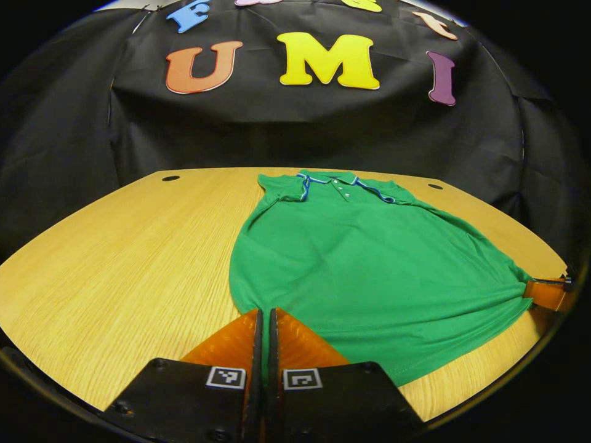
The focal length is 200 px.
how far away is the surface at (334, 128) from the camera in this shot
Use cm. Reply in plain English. By my estimate, the surface at (334, 128) is 61.0 cm from the camera.
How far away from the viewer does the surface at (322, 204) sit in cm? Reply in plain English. The picture puts the surface at (322, 204) at a depth of 34.7 cm.
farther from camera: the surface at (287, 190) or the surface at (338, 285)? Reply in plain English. Comparing the surface at (287, 190) with the surface at (338, 285), the object at greater depth is the surface at (287, 190).
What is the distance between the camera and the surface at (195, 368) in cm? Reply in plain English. By my estimate, the surface at (195, 368) is 5.2 cm from the camera.
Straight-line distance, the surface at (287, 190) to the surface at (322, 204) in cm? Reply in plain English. Measured in 3D, the distance from the surface at (287, 190) to the surface at (322, 204) is 8.4 cm.
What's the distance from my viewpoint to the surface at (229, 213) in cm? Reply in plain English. The distance between the camera and the surface at (229, 213) comes out to 29.8 cm.
